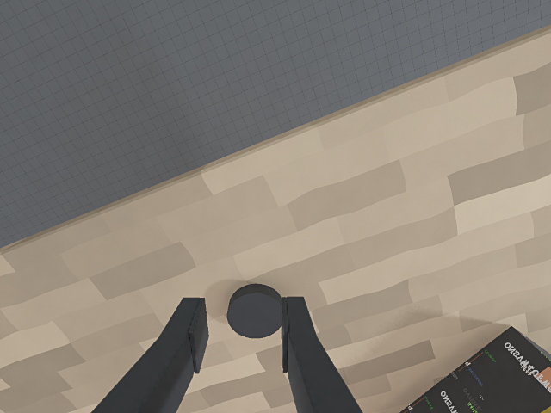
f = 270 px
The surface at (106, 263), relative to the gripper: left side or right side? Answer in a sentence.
The lateral correction needed for the surface at (106, 263) is to the left.
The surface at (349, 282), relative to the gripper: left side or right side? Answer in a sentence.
The lateral correction needed for the surface at (349, 282) is to the right.
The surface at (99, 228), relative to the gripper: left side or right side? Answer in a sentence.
The lateral correction needed for the surface at (99, 228) is to the left.
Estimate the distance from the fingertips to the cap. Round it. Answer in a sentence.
The distance from the fingertips to the cap is 5 inches.
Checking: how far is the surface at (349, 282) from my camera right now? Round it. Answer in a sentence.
The surface at (349, 282) sits 9 inches from the camera.
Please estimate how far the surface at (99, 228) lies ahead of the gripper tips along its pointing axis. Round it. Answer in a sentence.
The forward offset of the surface at (99, 228) from the gripper's fingertips along the gripper's pointing direction is 4 inches.
